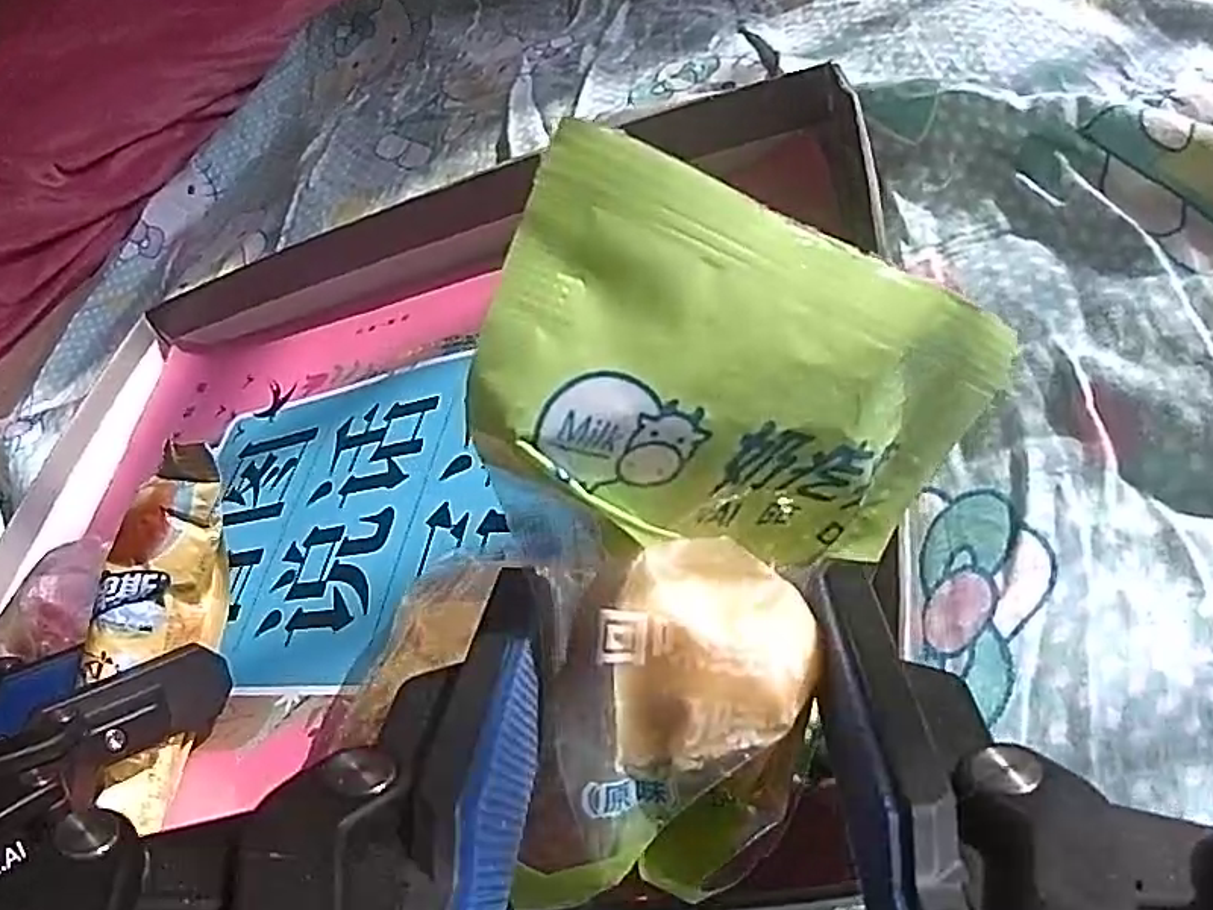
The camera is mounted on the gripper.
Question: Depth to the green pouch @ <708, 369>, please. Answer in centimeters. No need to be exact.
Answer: 10 cm

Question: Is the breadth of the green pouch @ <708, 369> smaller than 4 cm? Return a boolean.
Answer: false

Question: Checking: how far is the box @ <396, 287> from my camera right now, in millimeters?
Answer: 328 mm

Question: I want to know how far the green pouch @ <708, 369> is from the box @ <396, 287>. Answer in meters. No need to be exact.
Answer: 0.25 m

